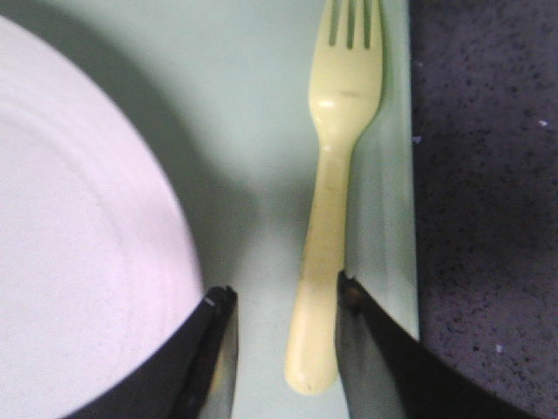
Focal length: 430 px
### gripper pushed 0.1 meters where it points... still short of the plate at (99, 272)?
no

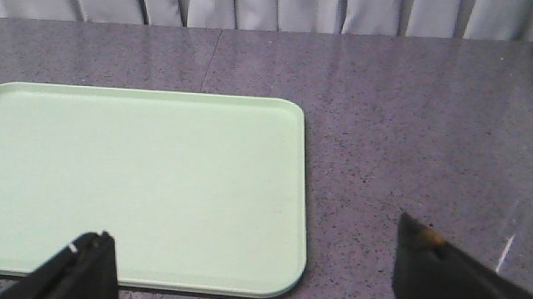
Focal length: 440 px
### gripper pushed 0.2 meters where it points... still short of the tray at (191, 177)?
yes

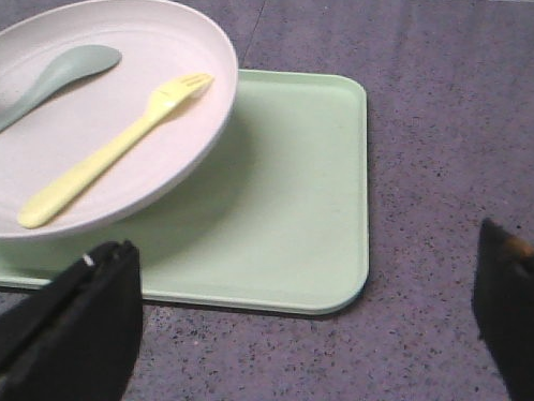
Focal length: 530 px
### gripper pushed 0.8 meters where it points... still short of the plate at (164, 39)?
no

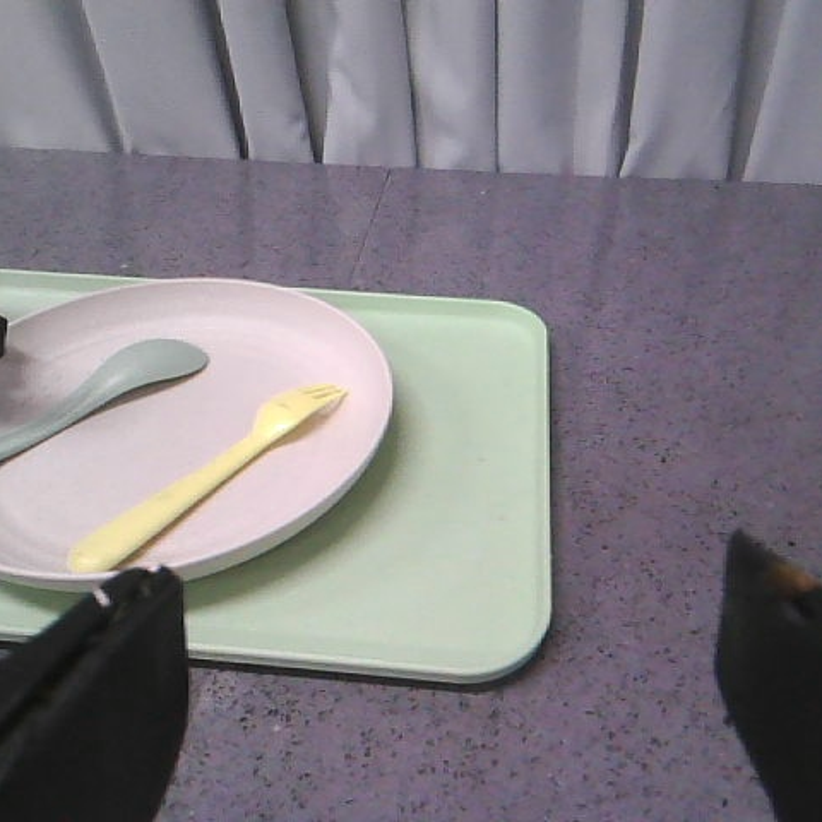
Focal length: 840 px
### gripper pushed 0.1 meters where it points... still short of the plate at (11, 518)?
yes

